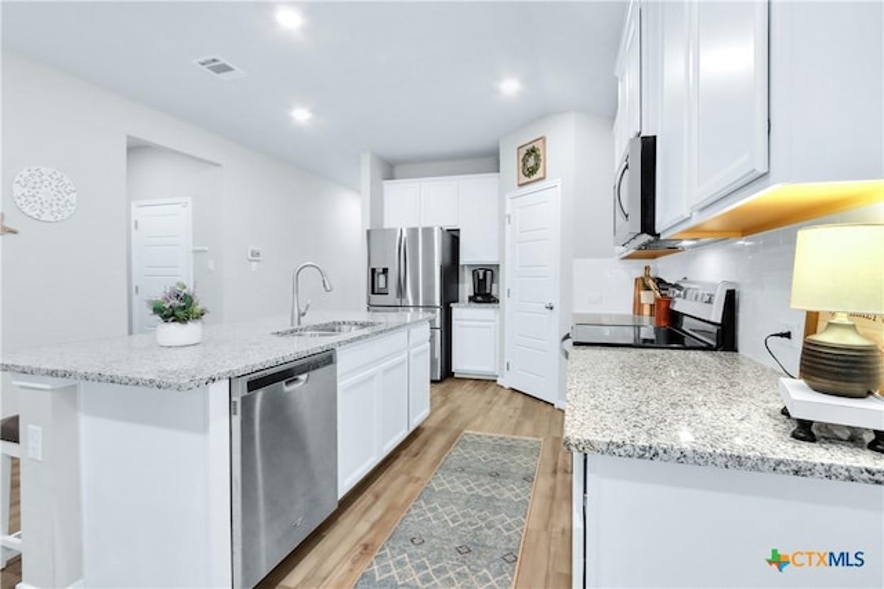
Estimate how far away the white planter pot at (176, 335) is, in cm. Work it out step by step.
Edges: (155, 335), (203, 333)
True size ≈ 19.2 cm
Size in pixels = √((203 − 155)² + (335 − 333)²) = 48 px
Focal length ≈ 430 px
Depth = focal length × true size ÷ size in pixels = 430 × 19.2 ÷ 48 = 172.0 cm
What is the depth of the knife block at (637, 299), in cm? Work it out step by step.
Edges: (642, 276), (640, 315)
True size ≈ 28.5 cm
Size in pixels = √((642 − 640)² + (315 − 276)²) = 39 px
Depth = focal length × true size ÷ size in pixels = 430 × 28.5 ÷ 39 = 314.2 cm
